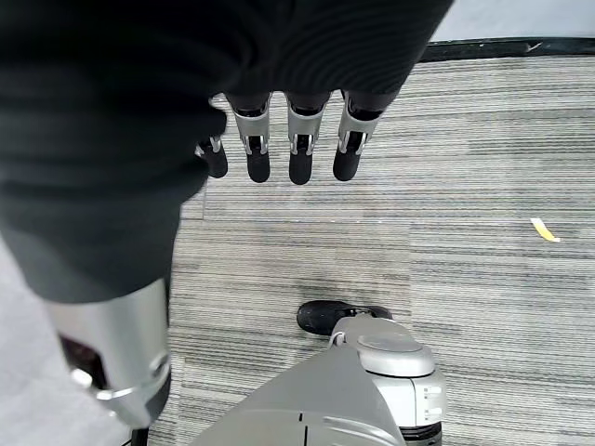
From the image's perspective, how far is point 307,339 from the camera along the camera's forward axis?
639 mm

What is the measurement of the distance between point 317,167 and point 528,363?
58.4 cm

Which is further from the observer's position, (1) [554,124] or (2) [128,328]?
(1) [554,124]

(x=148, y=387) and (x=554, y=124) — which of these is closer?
(x=148, y=387)

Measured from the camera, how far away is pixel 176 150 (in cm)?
6.2

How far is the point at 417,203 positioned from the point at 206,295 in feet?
1.733

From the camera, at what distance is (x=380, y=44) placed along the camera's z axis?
7.6 centimetres

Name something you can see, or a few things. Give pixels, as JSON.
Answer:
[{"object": "small yellow scrap", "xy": [544, 230]}]

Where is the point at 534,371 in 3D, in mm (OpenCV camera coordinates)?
(476, 254, 551)

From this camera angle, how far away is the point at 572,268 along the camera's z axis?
57.2 cm

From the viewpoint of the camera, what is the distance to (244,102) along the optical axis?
4.71 inches

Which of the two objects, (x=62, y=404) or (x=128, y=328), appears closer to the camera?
(x=128, y=328)

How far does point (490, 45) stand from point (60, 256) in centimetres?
88.0

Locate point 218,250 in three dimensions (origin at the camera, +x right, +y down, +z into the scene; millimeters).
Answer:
(-159, 33, 713)

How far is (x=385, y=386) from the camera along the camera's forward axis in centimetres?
25.7

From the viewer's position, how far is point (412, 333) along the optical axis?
1.983 feet

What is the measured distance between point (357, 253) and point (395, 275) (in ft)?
0.303

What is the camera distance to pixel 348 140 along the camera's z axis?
0.518ft
